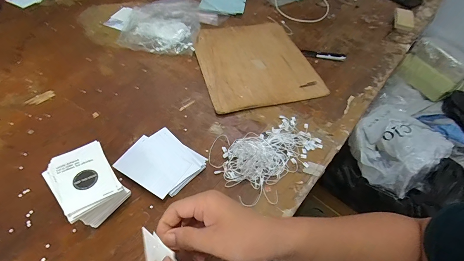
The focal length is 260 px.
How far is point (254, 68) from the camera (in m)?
0.606
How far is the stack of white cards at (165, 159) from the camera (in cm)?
41.9
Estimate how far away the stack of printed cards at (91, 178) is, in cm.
36.4
